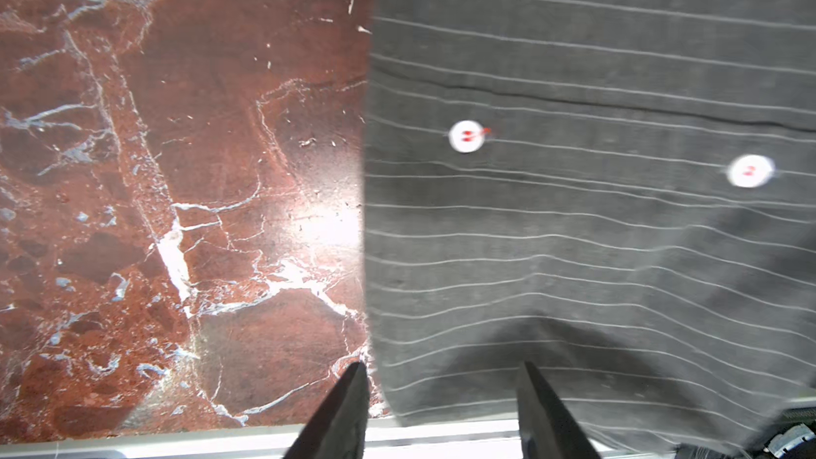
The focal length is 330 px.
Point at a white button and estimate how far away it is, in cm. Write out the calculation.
Pixel: (751, 170)
Opposite edges: (727, 171), (773, 171)
Size in the image = 773 - 727 = 46 px
Real size: about 1.9 cm
Depth = focal length * real size / size in the image = 330 * 1.9 / 46 = 13.6 cm
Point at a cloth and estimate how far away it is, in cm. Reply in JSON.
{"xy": [652, 39], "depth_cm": 12.0}
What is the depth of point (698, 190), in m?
0.138
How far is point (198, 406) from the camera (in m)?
0.203
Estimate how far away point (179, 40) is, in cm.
14.2
